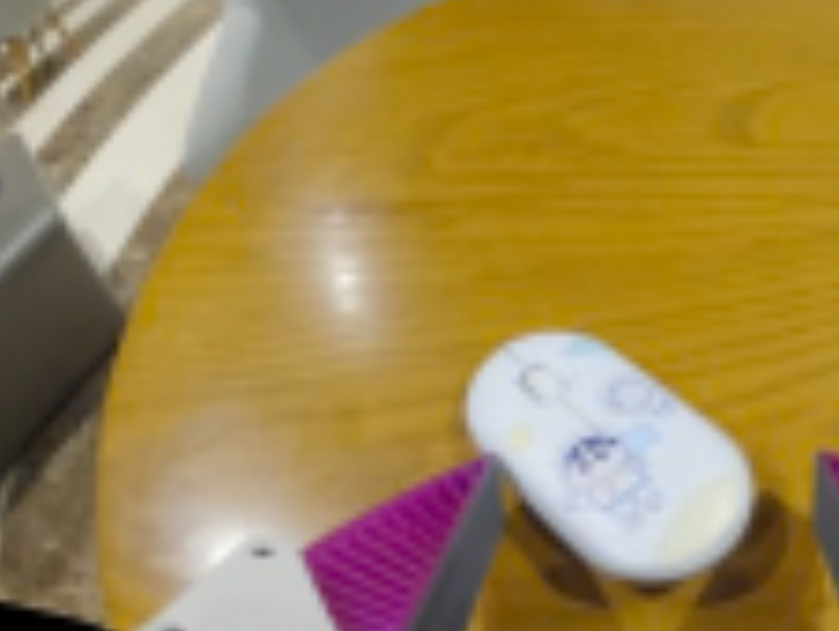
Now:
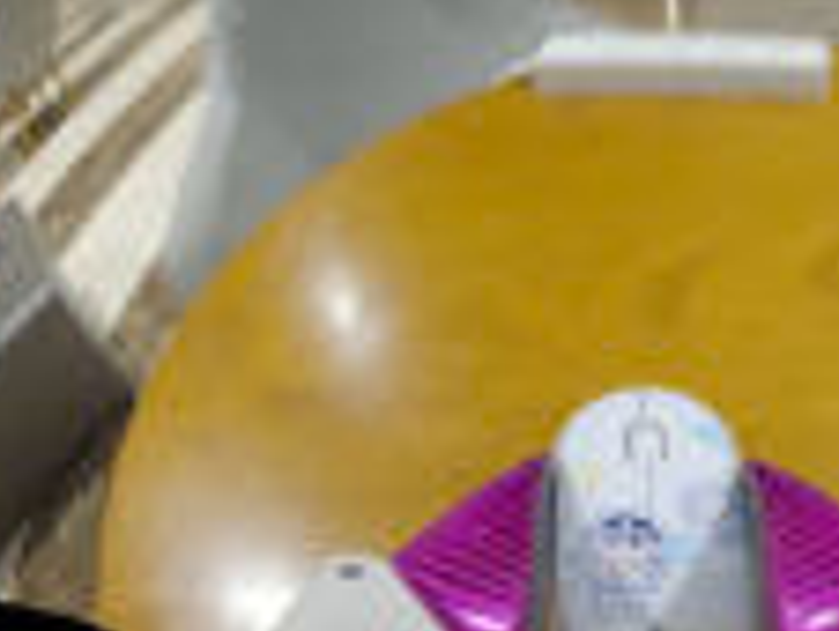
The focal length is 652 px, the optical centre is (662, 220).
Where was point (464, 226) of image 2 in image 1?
[523, 65]
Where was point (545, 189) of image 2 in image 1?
[602, 38]
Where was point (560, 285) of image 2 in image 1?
[625, 109]
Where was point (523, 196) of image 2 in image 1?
[580, 43]
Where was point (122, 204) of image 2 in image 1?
[123, 146]
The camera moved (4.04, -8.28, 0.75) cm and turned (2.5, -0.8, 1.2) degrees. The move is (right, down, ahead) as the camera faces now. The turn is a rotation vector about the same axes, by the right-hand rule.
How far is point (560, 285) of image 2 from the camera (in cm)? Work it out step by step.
Same point in image 1: (625, 109)
Lens distortion: small
With the camera's turn undone = (625, 109) rotated by (-2.5, 0.8, -1.2) degrees = (632, 139)
Parallax in y = 139 - 285 = -146 px
Pixels from centre = 139 - 220 = -81 px
Depth = (focal length · move down - pixels from centre · move ahead) / parallax = (652 · (-8.28) - (-81) · 0.75) / (-146) = (-5398.56 - (-60.75)) / (-146) = -5337.81 / (-146) = 36.6 cm
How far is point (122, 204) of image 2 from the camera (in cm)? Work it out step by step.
Same point in image 1: (123, 146)
Lens distortion: too large to triangulate
Depth ≈ 158.5 cm
